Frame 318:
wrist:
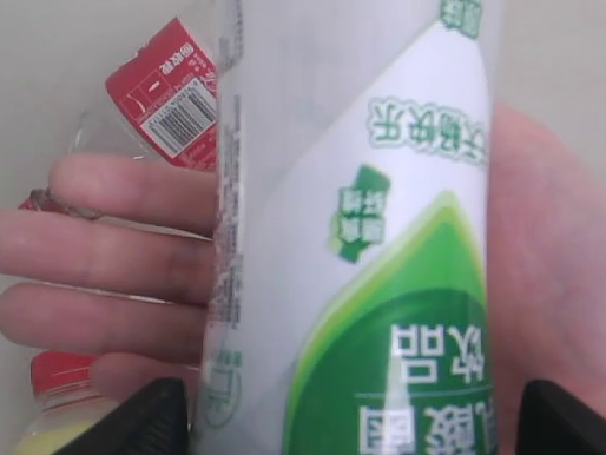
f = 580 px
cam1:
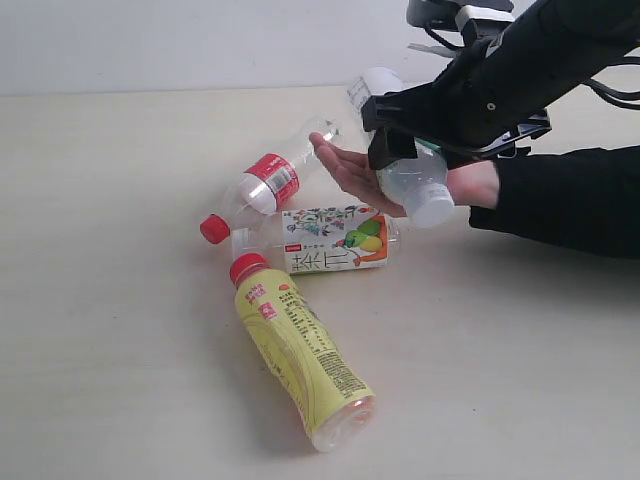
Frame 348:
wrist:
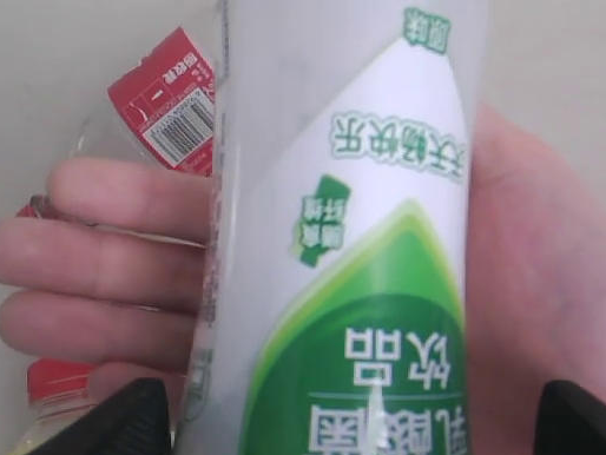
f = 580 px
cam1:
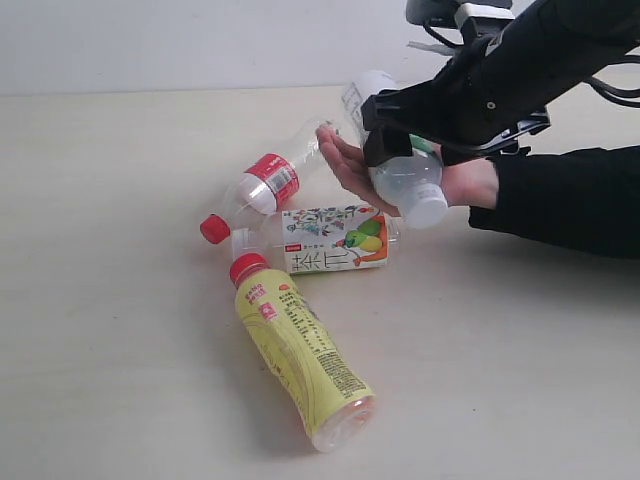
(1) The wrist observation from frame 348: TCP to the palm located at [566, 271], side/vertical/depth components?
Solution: 46 mm to the right / 27 mm up / 17 mm forward
